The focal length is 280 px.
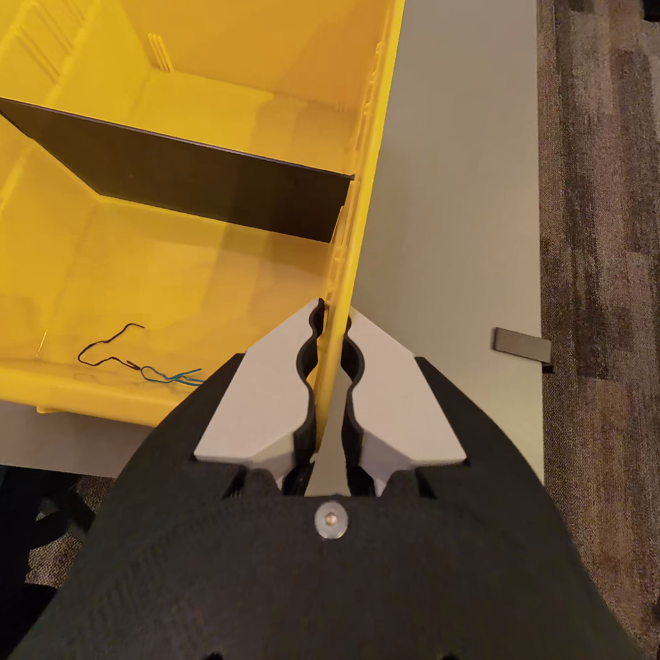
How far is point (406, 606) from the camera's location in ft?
0.133

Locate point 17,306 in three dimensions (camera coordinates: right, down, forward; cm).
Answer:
(-19.4, -1.5, 17.2)

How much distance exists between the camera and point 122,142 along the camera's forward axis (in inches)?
6.06

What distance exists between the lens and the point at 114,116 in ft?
0.704

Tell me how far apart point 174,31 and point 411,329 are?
0.955ft

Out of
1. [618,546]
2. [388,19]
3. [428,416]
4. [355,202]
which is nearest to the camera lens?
[428,416]

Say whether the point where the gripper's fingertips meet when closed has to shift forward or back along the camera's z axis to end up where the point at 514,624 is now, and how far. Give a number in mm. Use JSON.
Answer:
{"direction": "back", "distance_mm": 114}

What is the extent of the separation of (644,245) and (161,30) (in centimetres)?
157.4

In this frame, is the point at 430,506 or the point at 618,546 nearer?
the point at 430,506

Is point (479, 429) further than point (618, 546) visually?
No

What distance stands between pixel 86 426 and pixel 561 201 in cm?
148.5

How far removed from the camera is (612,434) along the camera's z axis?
908 millimetres

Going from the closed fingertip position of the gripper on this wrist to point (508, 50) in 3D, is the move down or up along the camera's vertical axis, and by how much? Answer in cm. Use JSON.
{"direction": "up", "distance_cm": 26.7}

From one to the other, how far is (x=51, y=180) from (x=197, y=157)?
0.358ft

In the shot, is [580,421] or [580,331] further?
[580,331]

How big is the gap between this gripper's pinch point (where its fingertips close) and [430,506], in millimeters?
113

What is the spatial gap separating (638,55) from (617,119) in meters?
0.397

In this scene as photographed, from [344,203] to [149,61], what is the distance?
0.751ft

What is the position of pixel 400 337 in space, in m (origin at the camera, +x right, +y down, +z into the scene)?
(0.055, 0.006, 0.214)

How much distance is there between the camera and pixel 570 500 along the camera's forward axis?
0.860 meters

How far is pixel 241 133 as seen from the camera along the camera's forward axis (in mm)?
234

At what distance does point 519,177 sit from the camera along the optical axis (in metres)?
0.250

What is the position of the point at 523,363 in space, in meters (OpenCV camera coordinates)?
(0.151, 0.026, 0.216)

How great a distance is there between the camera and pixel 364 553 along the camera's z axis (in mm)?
45

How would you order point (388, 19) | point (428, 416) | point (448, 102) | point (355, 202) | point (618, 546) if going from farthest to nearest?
point (618, 546)
point (448, 102)
point (388, 19)
point (355, 202)
point (428, 416)

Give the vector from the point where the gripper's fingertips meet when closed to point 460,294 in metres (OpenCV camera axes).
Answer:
(0.105, -0.014, 0.072)

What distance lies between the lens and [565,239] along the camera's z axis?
1.037m
